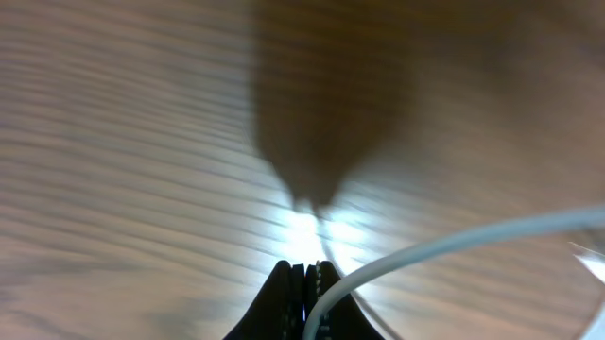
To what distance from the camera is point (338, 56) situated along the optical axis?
88 millimetres

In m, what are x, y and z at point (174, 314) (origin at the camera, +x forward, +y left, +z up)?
(0.141, 0.060, -0.066)

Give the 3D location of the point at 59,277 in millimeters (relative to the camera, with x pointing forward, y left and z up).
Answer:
(137, 111, -48)

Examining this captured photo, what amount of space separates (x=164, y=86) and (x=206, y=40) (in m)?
0.021

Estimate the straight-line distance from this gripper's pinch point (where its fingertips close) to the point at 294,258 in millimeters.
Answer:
26

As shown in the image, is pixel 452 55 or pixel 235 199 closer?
pixel 452 55

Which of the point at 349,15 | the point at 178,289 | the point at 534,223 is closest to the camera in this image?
the point at 349,15

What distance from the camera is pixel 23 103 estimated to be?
4.03 inches

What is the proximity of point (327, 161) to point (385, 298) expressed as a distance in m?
0.063

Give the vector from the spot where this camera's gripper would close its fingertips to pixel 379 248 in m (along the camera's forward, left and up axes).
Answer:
(0.020, -0.029, 0.004)

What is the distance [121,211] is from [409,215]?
10.9cm

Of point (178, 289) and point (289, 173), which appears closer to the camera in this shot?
point (289, 173)

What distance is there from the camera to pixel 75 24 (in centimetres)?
9.0

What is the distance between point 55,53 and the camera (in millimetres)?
94

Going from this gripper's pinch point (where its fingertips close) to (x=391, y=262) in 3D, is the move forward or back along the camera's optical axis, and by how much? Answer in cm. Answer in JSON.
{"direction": "forward", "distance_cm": 1.8}

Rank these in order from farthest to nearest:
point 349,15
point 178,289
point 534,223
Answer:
point 178,289, point 534,223, point 349,15

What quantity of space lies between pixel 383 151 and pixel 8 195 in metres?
0.144

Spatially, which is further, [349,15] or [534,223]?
[534,223]

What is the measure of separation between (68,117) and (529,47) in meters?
0.144

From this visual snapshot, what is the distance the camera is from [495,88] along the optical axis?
3.48 inches

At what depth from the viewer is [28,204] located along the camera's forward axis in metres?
0.121

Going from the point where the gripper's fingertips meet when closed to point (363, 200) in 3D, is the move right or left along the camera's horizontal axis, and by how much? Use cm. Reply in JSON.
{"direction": "right", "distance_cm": 2.1}

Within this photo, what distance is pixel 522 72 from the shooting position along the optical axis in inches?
3.39

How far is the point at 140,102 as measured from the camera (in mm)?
99

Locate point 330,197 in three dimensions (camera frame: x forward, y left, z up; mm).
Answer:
(108, -9, -10)

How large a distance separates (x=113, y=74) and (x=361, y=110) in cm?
7.8

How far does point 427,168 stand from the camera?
0.323 ft
